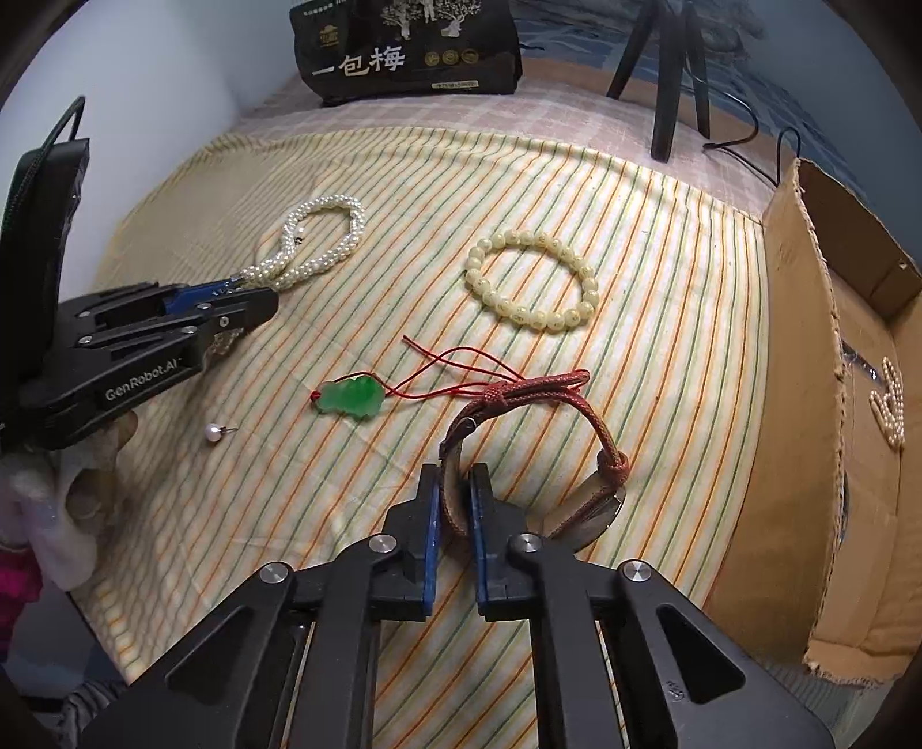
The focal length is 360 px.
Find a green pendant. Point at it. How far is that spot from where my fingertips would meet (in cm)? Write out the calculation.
Where the fingertips would meet: pixel (456, 481), depth ≈ 12.9 cm
Green pendant: pixel (356, 396), depth ≈ 14.2 cm
Forward = object depth - fingertip depth = 14.2 - 12.9 = 1.3 cm
Right of the fingertips ≈ -4.1 cm
Down from the fingertips ≈ -3.1 cm
Distance = sqrt(forward^2 + right^2 + down^2) = sqrt(1.3^2 + (-4.1)^2 + (-3.1)^2) = 5.3 cm
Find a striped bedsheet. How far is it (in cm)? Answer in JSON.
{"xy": [673, 344], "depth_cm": 13.5}
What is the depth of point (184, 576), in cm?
12.2
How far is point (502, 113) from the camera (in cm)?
23.7
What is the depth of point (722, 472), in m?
0.110
